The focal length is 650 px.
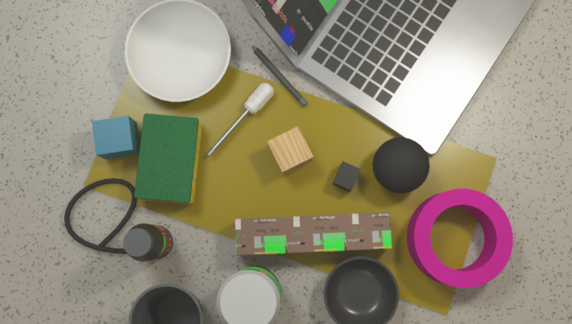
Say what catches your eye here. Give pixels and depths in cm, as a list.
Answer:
- screwdriver (250, 107): 79.4 cm
- sponge (168, 158): 77.2 cm
- box (313, 233): 75.7 cm
- can (249, 297): 66.8 cm

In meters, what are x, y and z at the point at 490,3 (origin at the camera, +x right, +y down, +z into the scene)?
(0.256, -0.199, 0.817)

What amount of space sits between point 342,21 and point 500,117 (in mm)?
231

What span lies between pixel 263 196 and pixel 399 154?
0.576ft

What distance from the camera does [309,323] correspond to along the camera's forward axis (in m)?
0.78

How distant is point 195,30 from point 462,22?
33.4 cm

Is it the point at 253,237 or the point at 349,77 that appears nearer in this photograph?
the point at 253,237

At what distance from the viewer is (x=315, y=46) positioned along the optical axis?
0.81 meters

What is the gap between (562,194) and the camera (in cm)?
80.2

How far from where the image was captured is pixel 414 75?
31.72 inches

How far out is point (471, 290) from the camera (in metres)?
0.79

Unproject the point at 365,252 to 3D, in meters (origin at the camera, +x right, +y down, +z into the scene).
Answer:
(0.097, 0.109, 0.792)

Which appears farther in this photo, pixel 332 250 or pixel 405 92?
pixel 405 92

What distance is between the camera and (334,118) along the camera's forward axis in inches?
31.96

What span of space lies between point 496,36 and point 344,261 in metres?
0.34

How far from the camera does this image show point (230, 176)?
2.635ft

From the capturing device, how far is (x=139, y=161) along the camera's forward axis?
2.533ft
